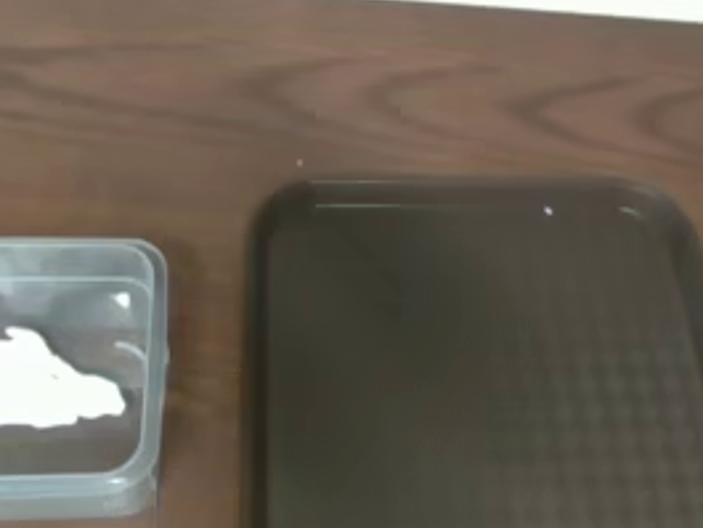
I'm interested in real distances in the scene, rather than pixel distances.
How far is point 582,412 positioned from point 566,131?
0.712 ft

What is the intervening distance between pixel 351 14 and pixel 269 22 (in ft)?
0.21

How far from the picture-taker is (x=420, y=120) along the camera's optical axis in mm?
633

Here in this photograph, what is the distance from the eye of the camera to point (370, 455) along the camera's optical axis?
1.654 feet

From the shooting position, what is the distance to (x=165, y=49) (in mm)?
647

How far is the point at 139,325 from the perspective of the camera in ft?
1.72

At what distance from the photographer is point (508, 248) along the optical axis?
583mm

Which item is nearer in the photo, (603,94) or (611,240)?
(611,240)

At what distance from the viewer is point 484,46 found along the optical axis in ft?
2.21

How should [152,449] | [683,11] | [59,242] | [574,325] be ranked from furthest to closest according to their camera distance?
[683,11], [574,325], [59,242], [152,449]

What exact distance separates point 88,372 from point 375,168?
0.783 feet

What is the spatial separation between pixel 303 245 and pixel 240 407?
120mm

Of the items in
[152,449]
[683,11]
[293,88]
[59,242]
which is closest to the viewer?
[152,449]

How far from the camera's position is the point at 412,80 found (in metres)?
0.65

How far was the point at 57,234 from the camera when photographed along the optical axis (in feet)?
1.84

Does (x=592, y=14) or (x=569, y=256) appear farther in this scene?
(x=592, y=14)

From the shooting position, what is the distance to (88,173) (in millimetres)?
587

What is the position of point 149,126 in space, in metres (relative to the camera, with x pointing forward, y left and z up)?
(0.611, 0.144, 0.098)

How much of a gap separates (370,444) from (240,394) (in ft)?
0.27

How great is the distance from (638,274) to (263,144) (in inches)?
10.65

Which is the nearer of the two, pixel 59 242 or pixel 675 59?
pixel 59 242

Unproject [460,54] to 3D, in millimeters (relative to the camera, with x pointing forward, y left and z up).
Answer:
(667, -82, 160)

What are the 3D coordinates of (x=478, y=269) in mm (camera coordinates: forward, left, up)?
(573, -83, -4)
